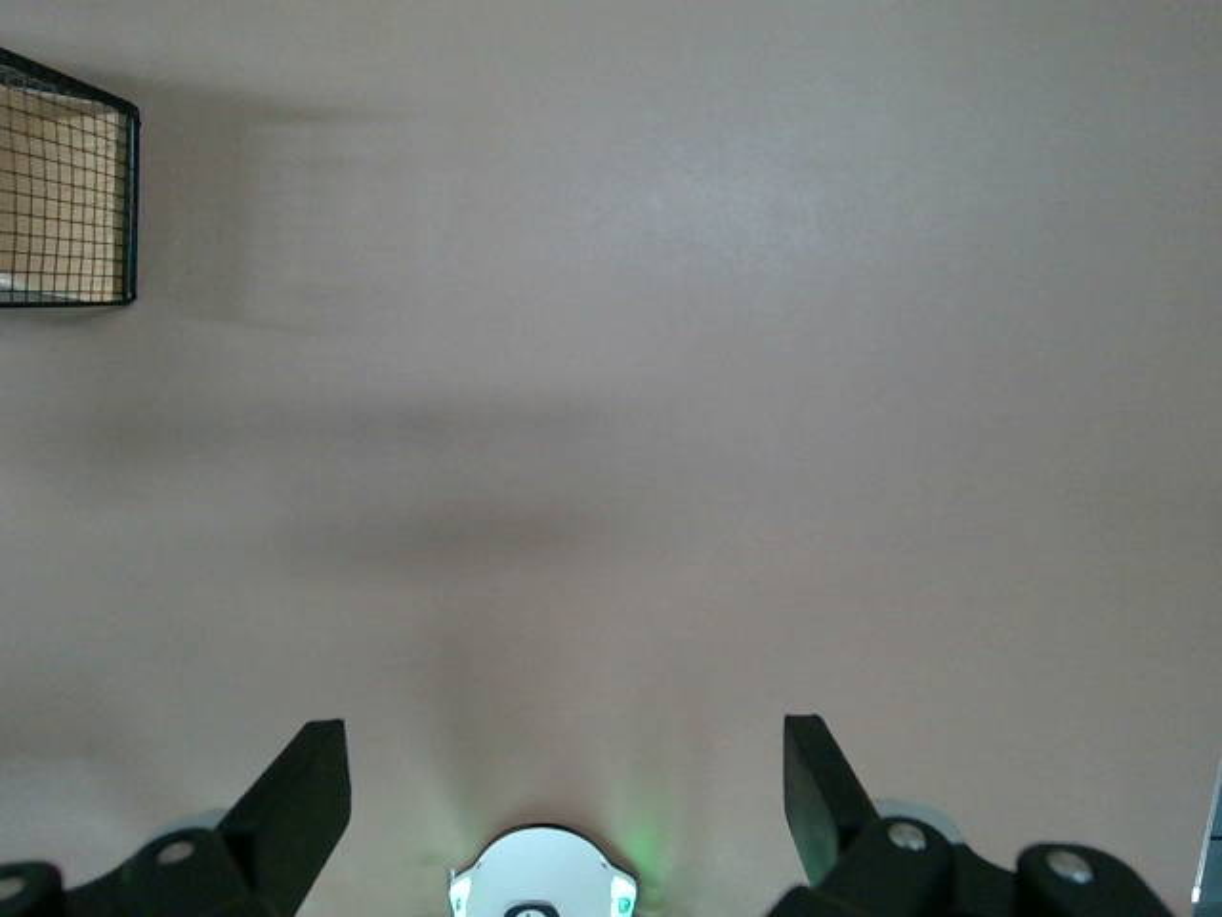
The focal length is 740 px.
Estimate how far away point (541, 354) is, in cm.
62.8
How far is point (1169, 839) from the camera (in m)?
0.740
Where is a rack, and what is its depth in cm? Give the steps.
Position in the image: (69, 184)
Edge pixels: (70, 77), (70, 306)
Apparent size = 306 - 77 = 229 px
Physical size ≈ 15.9 cm
Distance from the camera = focal length × physical size / apparent size = 740 × 15.9 / 229 = 51.4 cm
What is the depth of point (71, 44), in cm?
57.1
